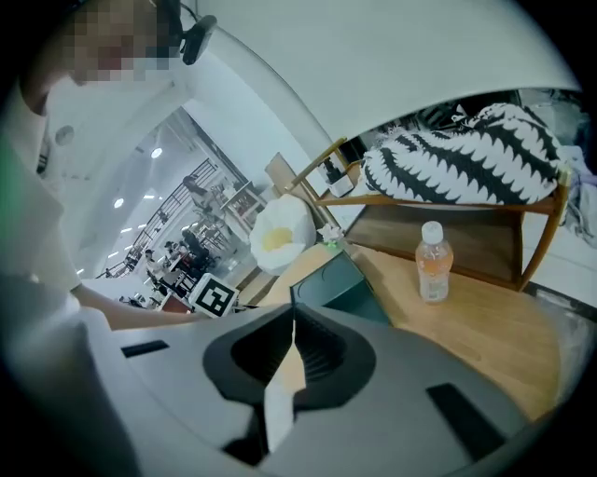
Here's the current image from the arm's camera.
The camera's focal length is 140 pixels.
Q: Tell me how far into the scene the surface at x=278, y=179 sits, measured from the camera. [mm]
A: approximately 1541 millimetres
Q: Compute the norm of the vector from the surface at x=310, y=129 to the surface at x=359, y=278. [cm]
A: approximately 94.8 centimetres
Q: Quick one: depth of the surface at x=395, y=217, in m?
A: approximately 0.548 metres
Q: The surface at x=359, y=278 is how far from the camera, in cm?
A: approximately 36.5 centimetres
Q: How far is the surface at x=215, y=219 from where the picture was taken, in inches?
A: approximately 87.7 inches
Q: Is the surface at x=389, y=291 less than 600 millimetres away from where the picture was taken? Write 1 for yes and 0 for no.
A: 1
